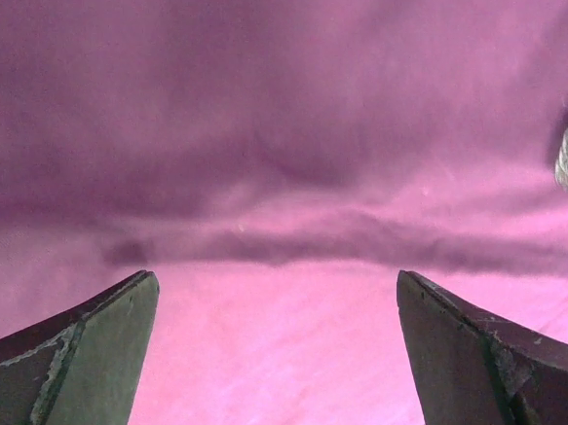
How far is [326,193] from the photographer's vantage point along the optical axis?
0.16 metres

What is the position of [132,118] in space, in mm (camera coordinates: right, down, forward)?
(-44, -28, 122)

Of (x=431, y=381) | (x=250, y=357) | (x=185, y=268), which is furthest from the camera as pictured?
(x=250, y=357)

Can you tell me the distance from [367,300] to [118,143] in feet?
0.49

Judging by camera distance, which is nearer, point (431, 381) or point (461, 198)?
point (431, 381)

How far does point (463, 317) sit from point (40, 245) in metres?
0.13

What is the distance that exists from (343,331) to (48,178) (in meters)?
0.17

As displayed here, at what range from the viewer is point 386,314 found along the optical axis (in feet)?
0.78

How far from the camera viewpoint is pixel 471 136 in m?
0.17

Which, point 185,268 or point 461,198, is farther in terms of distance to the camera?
point 461,198

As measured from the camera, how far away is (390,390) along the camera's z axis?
319mm

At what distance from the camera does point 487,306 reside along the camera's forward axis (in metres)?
0.27

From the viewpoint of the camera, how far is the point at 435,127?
0.517 ft

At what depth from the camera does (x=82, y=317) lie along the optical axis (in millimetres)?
96

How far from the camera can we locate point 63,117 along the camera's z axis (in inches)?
4.57

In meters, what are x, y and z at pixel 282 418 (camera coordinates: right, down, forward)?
(-0.002, 0.147, 0.296)

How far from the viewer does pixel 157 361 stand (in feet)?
0.67

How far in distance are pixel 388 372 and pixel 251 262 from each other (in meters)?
0.17

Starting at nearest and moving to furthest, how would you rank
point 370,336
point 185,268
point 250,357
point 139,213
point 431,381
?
1. point 431,381
2. point 139,213
3. point 185,268
4. point 250,357
5. point 370,336

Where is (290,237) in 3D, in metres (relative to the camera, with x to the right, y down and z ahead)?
(0.003, 0.010, 0.172)

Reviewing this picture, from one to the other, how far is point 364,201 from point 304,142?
0.04 metres
